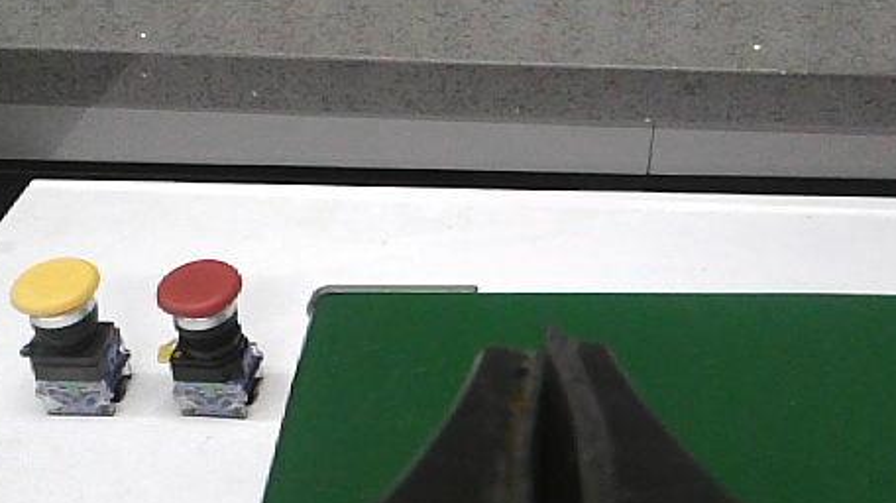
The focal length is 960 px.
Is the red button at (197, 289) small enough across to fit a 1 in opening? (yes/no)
no
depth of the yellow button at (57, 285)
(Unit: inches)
17.6 in
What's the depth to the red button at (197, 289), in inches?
17.7 in
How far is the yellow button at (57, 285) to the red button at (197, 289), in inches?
2.5 in
